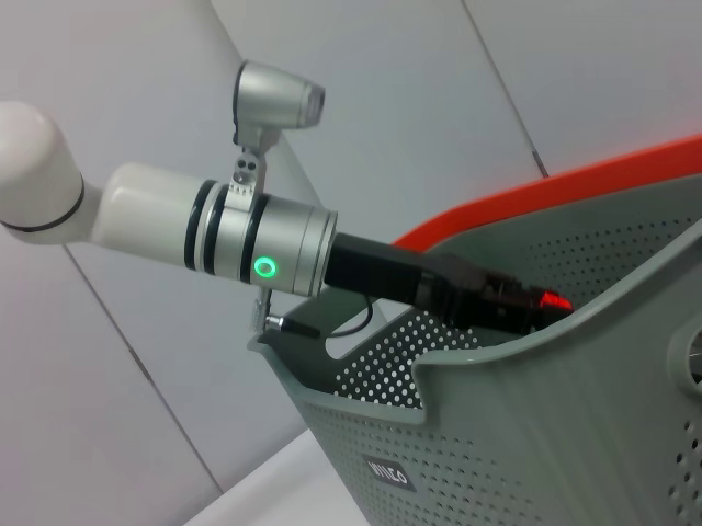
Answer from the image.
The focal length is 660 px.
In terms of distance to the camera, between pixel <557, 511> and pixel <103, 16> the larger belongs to pixel <103, 16>.
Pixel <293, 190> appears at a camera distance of 881 mm.
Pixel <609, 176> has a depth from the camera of 498 mm.
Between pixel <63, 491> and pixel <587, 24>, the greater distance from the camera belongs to pixel <63, 491>.
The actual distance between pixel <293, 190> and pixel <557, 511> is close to 641 mm.
